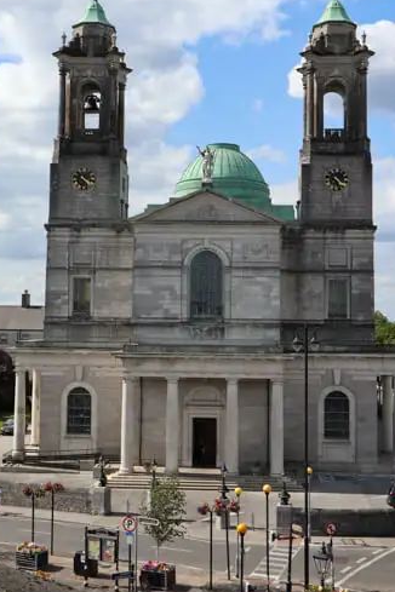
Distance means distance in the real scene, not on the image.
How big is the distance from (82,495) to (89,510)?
77cm

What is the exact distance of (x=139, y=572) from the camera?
30913mm

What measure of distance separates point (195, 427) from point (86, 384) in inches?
277

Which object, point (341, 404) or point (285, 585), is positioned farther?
point (341, 404)

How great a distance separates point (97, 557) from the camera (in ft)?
101

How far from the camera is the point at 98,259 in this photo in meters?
55.8

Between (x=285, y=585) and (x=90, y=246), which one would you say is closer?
(x=285, y=585)

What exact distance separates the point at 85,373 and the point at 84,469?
5633 mm

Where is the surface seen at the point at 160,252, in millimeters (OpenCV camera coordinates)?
(-2139, -2526, 53103)

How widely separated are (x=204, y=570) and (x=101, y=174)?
30051 mm

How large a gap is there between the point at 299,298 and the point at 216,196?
809 centimetres

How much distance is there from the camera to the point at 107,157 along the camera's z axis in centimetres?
5640

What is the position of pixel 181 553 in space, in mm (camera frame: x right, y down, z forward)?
(-616, 9735, 34867)

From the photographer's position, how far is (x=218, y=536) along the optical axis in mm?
38046

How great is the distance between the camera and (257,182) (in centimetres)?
6205

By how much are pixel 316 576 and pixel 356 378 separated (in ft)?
72.7

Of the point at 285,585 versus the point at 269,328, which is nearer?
the point at 285,585

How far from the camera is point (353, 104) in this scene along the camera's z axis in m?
55.9

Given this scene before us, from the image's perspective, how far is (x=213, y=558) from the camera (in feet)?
113

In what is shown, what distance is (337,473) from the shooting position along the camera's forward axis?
51.7m

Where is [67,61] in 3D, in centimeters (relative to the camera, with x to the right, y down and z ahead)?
(-814, -1468, 5707)
